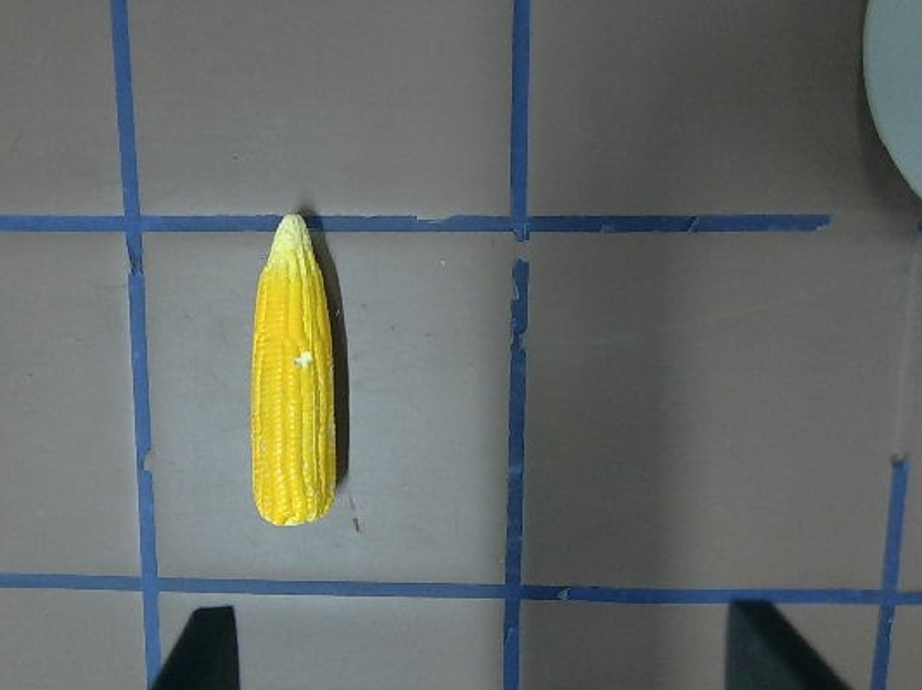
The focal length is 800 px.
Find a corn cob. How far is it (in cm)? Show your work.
Location: (293, 374)
Opposite edges: (289, 215), (296, 524)
Apparent size = √((296 − 289)² + (524 − 215)²) = 309 px
Real size ≈ 18.7 cm
Depth = focal length × real size ÷ apparent size = 800 × 18.7 ÷ 309 = 48.4 cm
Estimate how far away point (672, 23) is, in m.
0.462
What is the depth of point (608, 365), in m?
0.496
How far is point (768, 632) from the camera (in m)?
0.130
